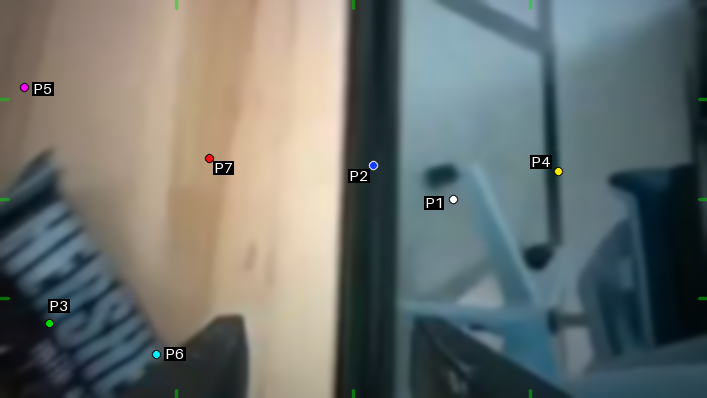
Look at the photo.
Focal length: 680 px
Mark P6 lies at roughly 133 mm from the camera.
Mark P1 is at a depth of 1655 mm.
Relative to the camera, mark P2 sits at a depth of 196 mm.
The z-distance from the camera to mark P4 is 2022 mm.
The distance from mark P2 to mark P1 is 1477 mm.
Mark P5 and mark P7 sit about 44 mm from each other.
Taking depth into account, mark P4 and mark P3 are 2010 mm apart.
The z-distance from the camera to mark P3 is 115 mm.
